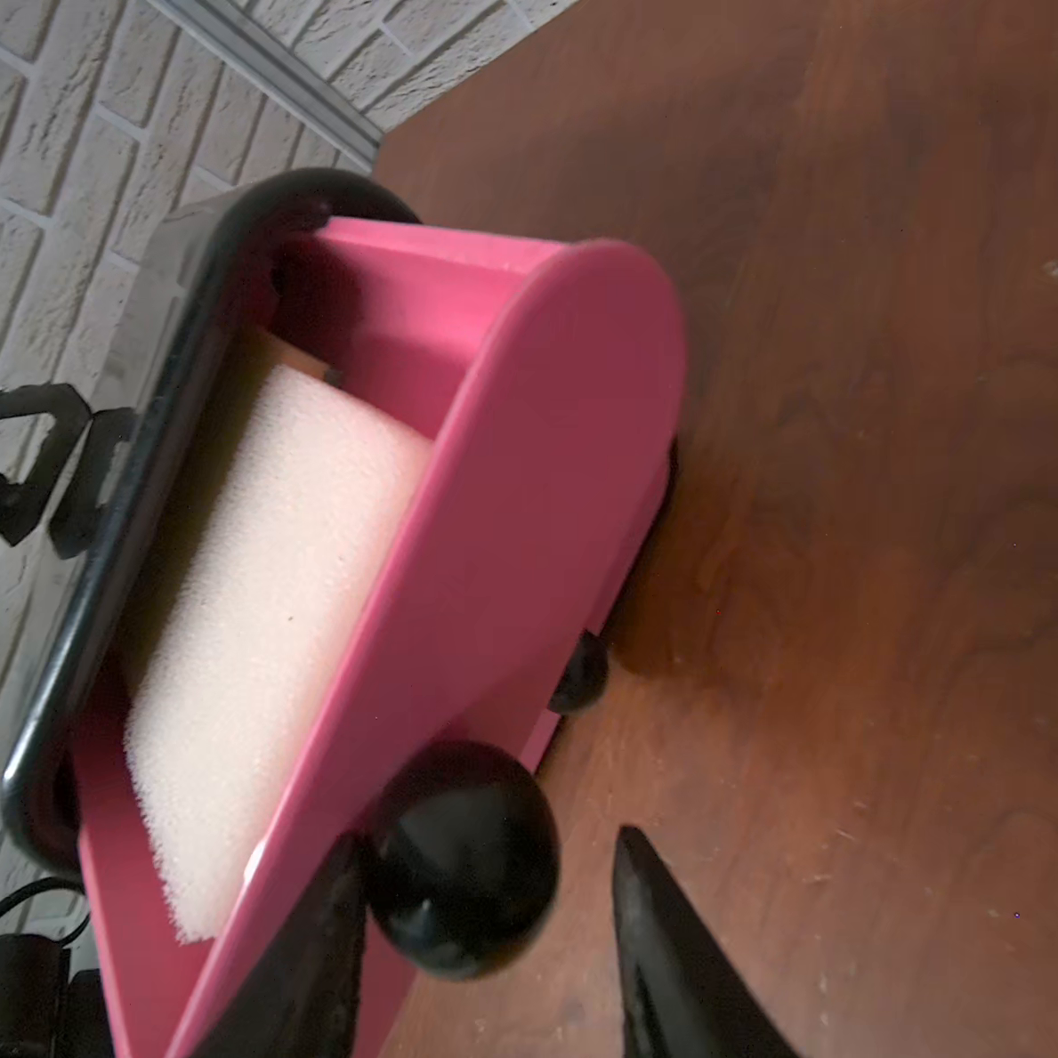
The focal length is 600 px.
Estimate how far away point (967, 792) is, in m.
0.15
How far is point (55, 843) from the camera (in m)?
0.15
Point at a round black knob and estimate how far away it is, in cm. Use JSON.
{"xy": [464, 832], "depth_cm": 8.3}
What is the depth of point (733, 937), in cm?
18.2
